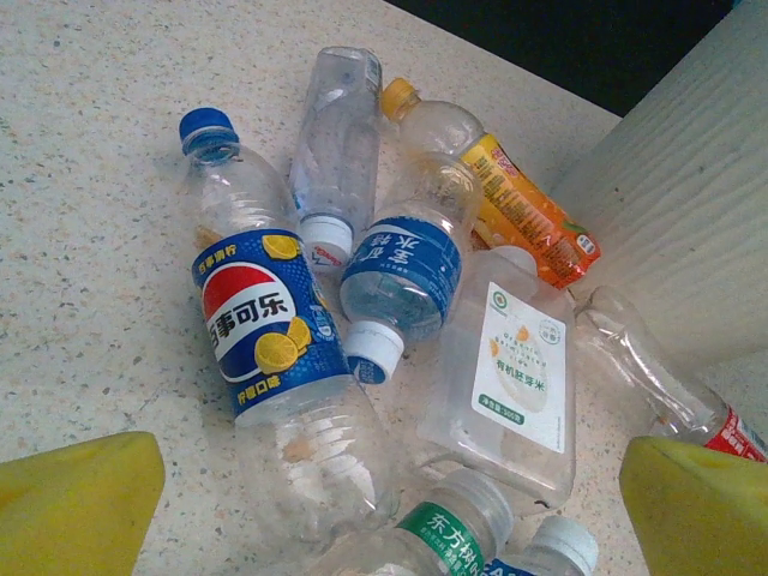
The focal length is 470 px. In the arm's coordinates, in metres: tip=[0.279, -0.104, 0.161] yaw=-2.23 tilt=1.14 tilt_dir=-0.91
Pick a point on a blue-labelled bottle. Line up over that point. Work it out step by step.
Blue-labelled bottle: pixel (313, 450)
Going straight down, the gripper lands at: (229, 535)
Gap right in the picture ≈ 0.019 m
Gap up in the picture ≈ 0.028 m
Picture right, in the arm's axes = (cos(yaw), sin(yaw)) = (cos(-2.23), sin(-2.23)) = (-0.612, -0.790)
Picture up, in the arm's axes = (-sin(yaw), cos(yaw)) = (0.790, -0.612)
Move = gap right · picture right + gap up · picture up = 0.019 · (-0.612, -0.790) + 0.028 · (0.790, -0.612) = (0.010, -0.032) m
Goal = tip + move = (0.279, -0.104) + (0.010, -0.032) = (0.289, -0.136) m
Distance to move = √(0.010² + (-0.032)²) = 0.034 m
Lined up already (within 0.02 m)? 0.034 ≥ 0.02, so no
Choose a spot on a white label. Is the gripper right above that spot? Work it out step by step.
White label: pixel (519, 390)
Going straight down, the gripper lands at: (229, 535)
Gap right in the picture ≈ 0.128 m
Gap up in the picture ≈ 0.074 m
Picture right, in the arm's axes = (cos(yaw), sin(yaw)) = (cos(-2.23), sin(-2.23)) = (-0.612, -0.790)
Picture up, in the arm's axes = (-sin(yaw), cos(yaw)) = (0.790, -0.612)
Move = gap right · picture right + gap up · picture up = 0.128 · (-0.612, -0.790) + 0.074 · (0.790, -0.612) = (-0.020, -0.146) m
Goal = tip + move = (0.279, -0.104) + (-0.020, -0.146) = (0.259, -0.250) m
Distance to move = √((-0.020)² + (-0.146)²) = 0.147 m
Lined up (within 0.02 m)? 0.147 ≥ 0.02, so no
